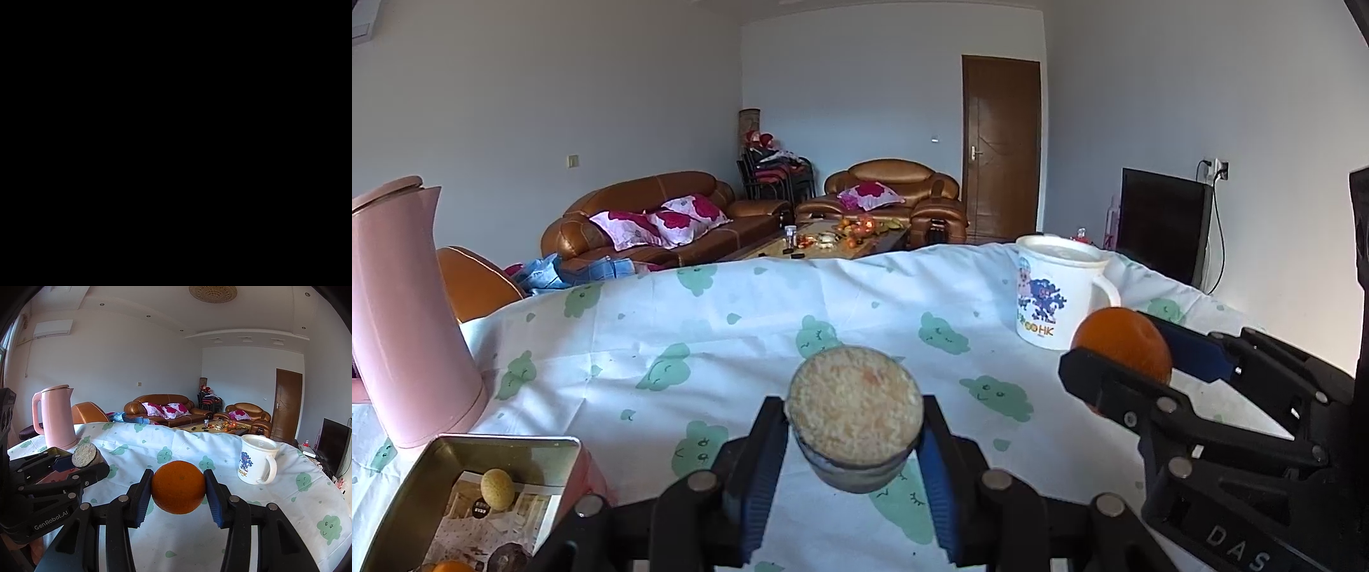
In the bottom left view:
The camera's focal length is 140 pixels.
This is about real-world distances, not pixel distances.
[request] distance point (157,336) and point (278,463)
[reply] 3.68m
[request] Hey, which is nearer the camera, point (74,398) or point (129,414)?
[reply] point (74,398)
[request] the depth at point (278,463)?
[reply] 0.29m
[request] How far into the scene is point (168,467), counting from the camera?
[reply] 0.11m
